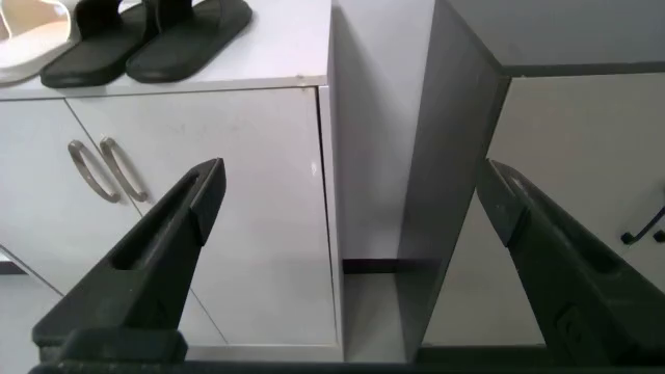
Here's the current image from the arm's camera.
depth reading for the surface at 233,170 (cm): 39.8
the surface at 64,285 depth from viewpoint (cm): 57.1
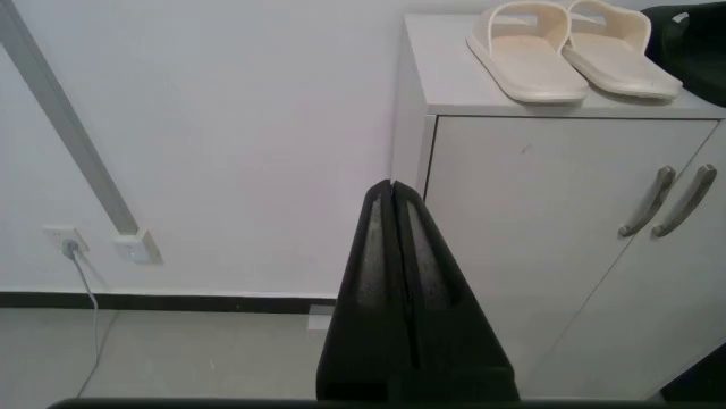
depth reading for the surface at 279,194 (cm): 62.6
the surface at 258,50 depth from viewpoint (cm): 47.9
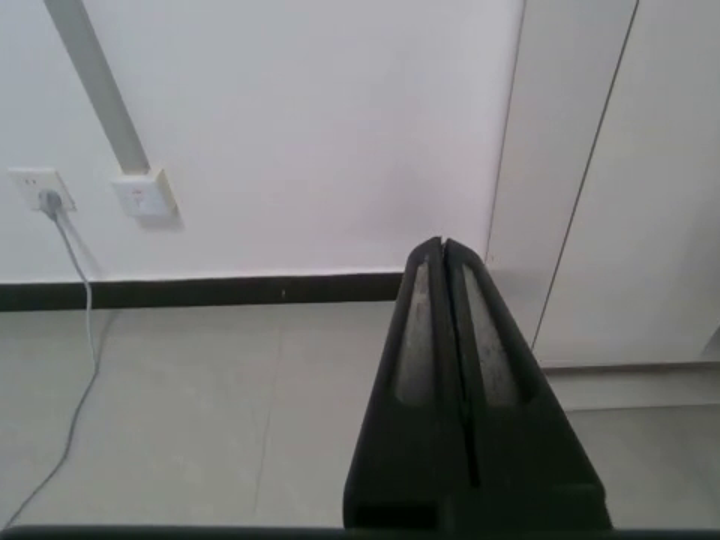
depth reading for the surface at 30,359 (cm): 76.5
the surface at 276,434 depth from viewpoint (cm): 66.1
